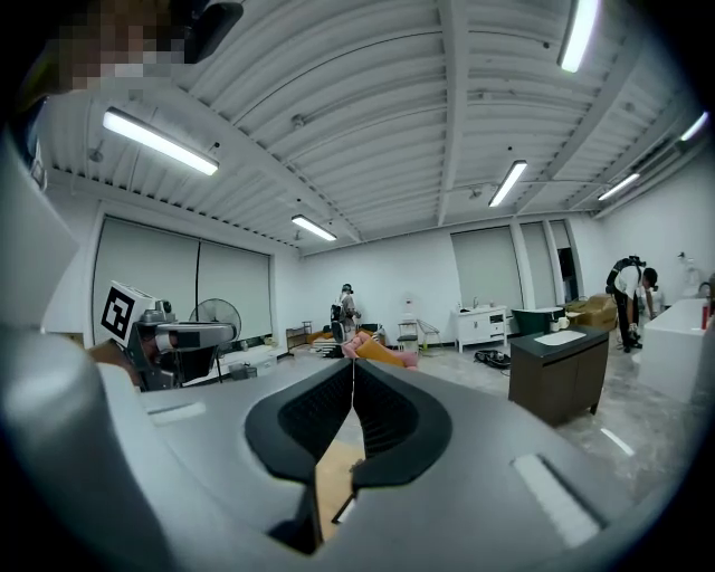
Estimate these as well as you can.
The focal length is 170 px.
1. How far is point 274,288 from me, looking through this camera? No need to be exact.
approximately 4.0 meters
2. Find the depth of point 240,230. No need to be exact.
approximately 3.1 meters
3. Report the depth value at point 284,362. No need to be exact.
approximately 3.6 meters
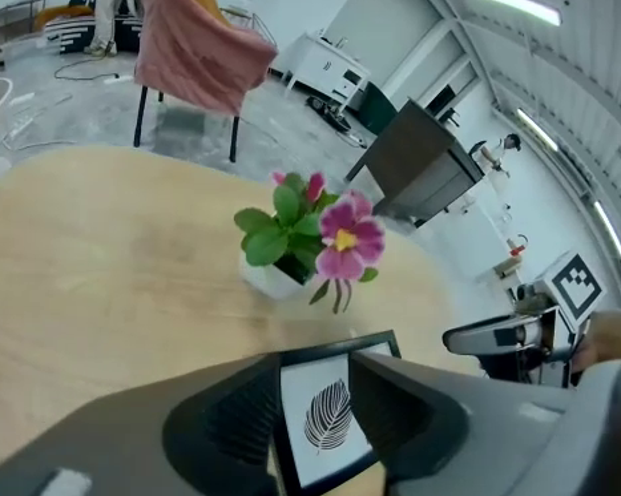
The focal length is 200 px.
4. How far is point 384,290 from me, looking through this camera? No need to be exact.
approximately 0.3 meters
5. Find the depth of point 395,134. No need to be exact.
approximately 1.2 meters
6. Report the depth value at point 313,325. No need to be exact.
approximately 0.2 meters
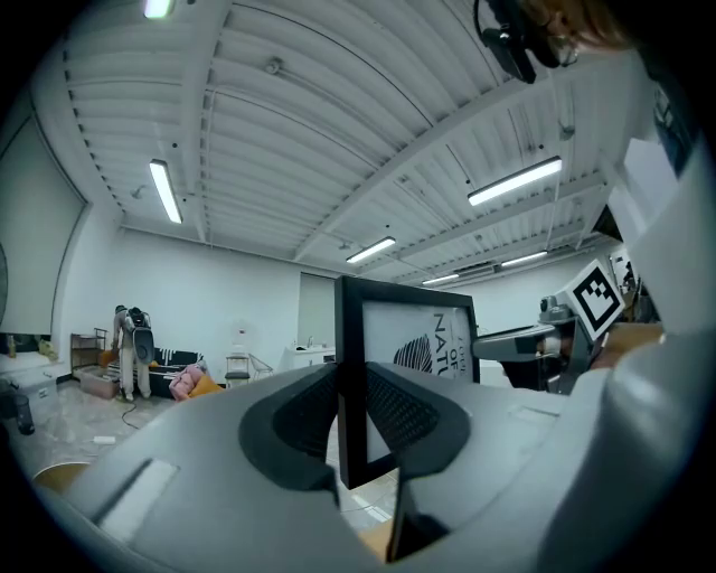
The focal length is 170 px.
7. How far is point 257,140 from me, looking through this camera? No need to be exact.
approximately 1.2 meters
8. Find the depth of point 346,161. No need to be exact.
approximately 1.6 meters
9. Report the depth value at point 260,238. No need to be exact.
approximately 3.1 meters
